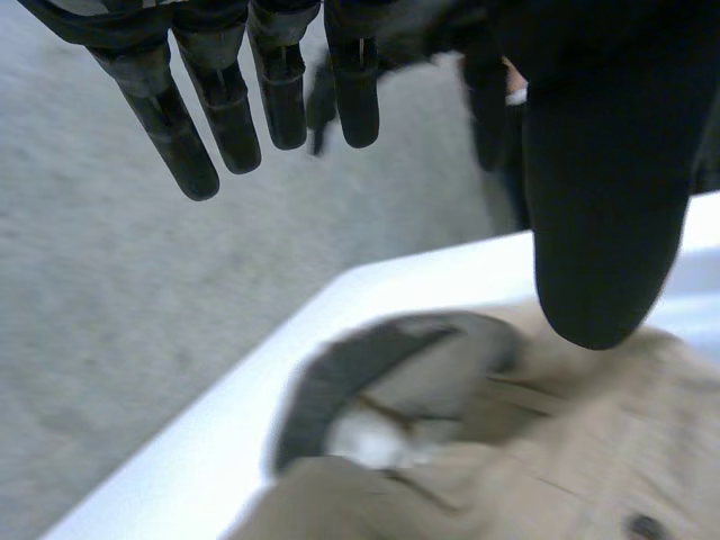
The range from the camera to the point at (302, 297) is 94.5 centimeters.
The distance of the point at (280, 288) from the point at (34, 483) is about 49.0 centimeters.
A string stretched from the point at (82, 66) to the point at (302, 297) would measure 55.0 centimeters.
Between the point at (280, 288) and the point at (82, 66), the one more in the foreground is the point at (82, 66).
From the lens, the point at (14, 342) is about 56.5 centimeters away.
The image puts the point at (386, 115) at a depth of 128.7 centimeters.
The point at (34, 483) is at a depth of 56.1 centimeters.
